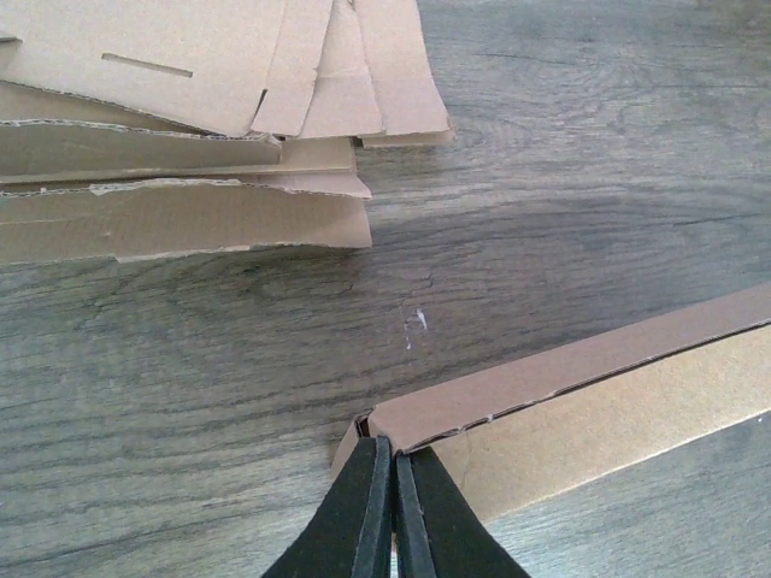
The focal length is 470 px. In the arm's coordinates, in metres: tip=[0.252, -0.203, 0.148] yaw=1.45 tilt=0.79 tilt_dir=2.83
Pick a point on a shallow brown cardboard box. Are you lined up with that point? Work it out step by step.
Shallow brown cardboard box: pixel (523, 430)
Going straight down, the gripper lands at: (337, 461)
Error right in the image ≈ 0.028 m
Error up in the image ≈ 0.007 m
Image right, in the arm's axes = (cos(yaw), sin(yaw)) = (cos(1.45), sin(1.45)) = (0.121, 0.993)
Image up, in the arm's axes = (-sin(yaw), cos(yaw)) = (-0.993, 0.121)
Move = error right × image right + error up × image up = 0.028 × (0.121, 0.993) + 0.007 × (-0.993, 0.121) = (-0.004, 0.029) m
Target = tip + move = (0.252, -0.203) + (-0.004, 0.029) = (0.248, -0.174) m
Length of the move = √((-0.004)² + 0.029²) = 0.029 m
Lined up (within 0.02 m)? 0.029 ≥ 0.02, so no
